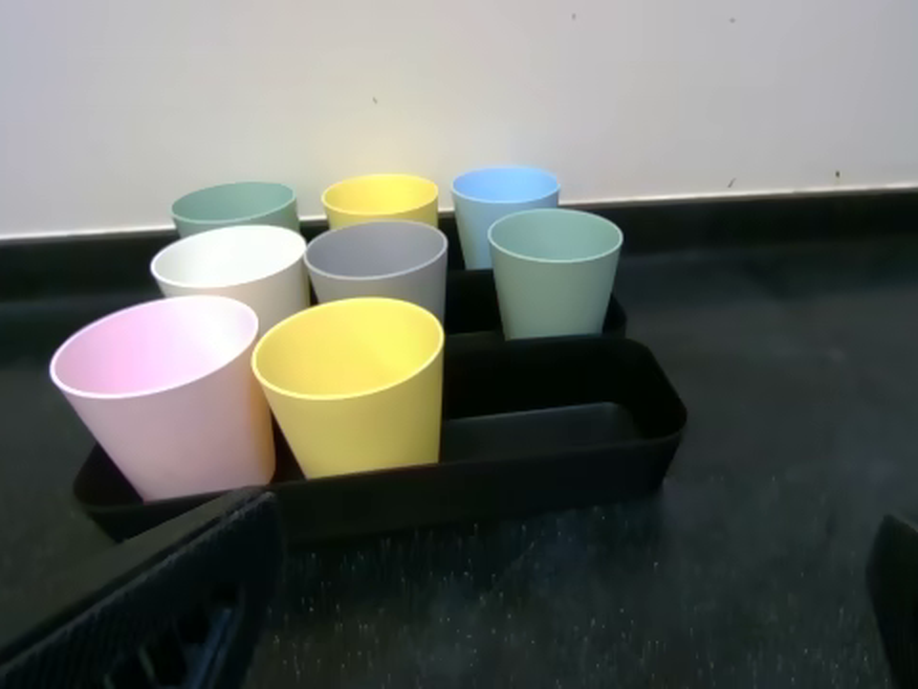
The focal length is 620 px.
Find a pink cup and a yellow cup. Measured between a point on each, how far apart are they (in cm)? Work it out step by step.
Pink cup: at (150, 372), depth ≈ 27.5 cm
Yellow cup: at (347, 362), depth ≈ 29.5 cm
Difference in the image plane ≈ 8.2 cm
Depth difference = 29.5 - 27.5 = 2.0 cm
Distance = sqrt(difference in the image plane^2 + depth difference^2) = sqrt(8.2^2 + 2.0^2) = 8.4 cm
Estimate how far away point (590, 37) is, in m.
0.440
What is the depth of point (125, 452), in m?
0.242
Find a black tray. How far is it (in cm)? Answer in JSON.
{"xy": [563, 408], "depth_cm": 35.6}
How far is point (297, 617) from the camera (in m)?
0.247
